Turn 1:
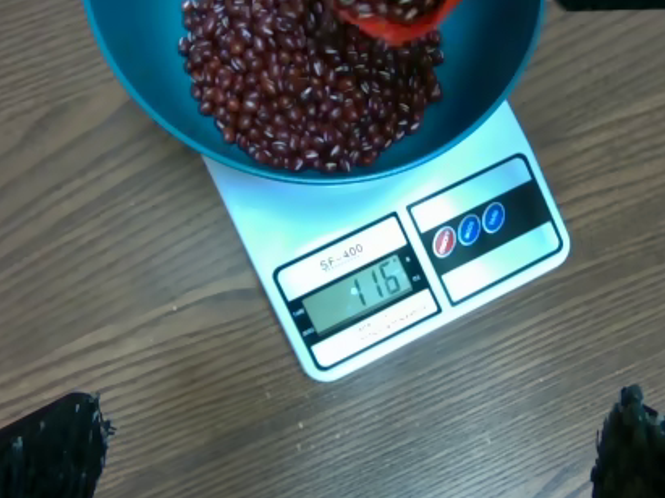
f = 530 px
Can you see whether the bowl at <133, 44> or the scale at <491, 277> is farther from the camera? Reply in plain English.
Of the bowl at <133, 44> and the scale at <491, 277>, the one farther from the camera is the scale.
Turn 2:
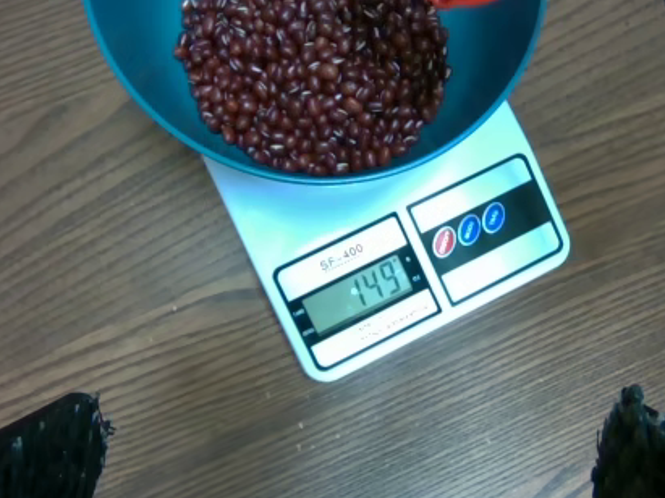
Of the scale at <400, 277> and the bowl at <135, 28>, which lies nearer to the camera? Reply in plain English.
Measured from the camera, the closer of the scale at <400, 277> and the bowl at <135, 28> is the bowl.
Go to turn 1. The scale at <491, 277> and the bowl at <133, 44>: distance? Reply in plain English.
Measured point to point, the scale at <491, 277> and the bowl at <133, 44> are 19.2 cm apart.
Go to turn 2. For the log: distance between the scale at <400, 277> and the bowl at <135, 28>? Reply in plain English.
The segment joining the scale at <400, 277> and the bowl at <135, 28> has a length of 15.9 cm.
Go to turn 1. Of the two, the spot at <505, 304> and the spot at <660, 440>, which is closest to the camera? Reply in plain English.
In the comparison between the spot at <505, 304> and the spot at <660, 440>, the closer to the camera is the spot at <660, 440>.
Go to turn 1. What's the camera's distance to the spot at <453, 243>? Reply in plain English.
Along the camera's viewing axis, the spot at <453, 243> is 26.2 cm out.
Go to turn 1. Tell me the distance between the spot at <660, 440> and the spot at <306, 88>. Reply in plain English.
A straight line from the spot at <660, 440> to the spot at <306, 88> would be 18.6 cm long.
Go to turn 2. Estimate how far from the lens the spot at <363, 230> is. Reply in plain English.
The distance from the camera to the spot at <363, 230> is 25.8 cm.
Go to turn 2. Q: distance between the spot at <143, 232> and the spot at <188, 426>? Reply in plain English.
Straight-line distance, the spot at <143, 232> to the spot at <188, 426>: 10.1 cm.
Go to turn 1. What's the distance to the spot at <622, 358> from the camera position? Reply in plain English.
The picture puts the spot at <622, 358> at a depth of 27.8 cm.
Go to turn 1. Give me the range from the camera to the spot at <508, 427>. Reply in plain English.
The camera is separated from the spot at <508, 427> by 27.4 cm.
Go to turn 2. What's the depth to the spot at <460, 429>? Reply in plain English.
The spot at <460, 429> has a depth from the camera of 27.3 cm.
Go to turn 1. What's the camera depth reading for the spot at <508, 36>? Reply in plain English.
The z-distance from the camera to the spot at <508, 36> is 20.5 cm.
